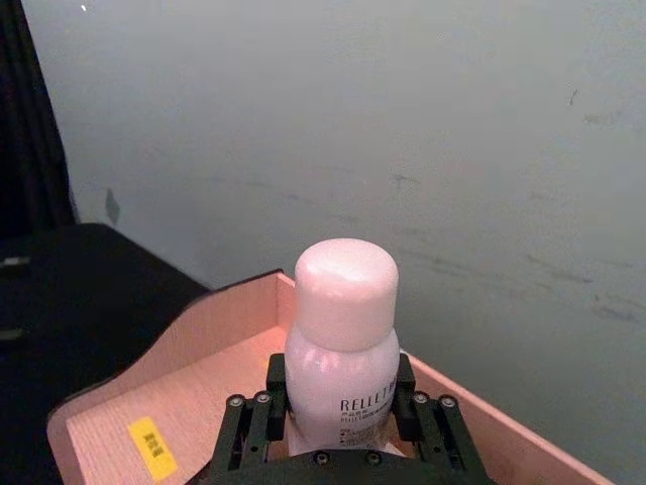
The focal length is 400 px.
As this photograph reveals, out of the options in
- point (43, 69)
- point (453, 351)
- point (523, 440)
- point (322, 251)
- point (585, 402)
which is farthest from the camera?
point (43, 69)

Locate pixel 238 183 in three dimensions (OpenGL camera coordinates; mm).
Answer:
(-96, 69, -465)

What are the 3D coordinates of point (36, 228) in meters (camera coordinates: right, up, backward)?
(-0.621, 0.030, -0.861)

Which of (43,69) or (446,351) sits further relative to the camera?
(43,69)

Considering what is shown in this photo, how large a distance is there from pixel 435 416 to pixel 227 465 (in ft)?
0.232

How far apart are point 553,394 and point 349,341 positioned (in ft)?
0.791

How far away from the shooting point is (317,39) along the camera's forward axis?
0.331m

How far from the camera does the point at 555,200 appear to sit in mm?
246

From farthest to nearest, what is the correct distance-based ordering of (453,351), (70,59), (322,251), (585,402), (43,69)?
1. (43,69)
2. (70,59)
3. (453,351)
4. (585,402)
5. (322,251)

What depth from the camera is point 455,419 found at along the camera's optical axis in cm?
12.9

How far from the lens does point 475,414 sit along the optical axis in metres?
0.215

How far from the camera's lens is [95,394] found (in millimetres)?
268

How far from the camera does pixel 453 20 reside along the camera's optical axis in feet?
0.838

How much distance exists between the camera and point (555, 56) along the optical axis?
22.5 cm

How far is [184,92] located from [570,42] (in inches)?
16.30

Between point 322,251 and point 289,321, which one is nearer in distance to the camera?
point 322,251

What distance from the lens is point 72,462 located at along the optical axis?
27.0 cm

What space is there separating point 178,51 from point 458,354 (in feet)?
1.476

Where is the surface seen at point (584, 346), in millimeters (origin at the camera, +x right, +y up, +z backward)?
(174, -68, -259)

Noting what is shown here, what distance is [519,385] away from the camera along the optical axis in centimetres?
29.9

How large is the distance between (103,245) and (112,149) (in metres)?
0.170

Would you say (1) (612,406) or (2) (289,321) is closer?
(1) (612,406)

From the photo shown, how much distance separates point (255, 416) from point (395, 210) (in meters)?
0.232
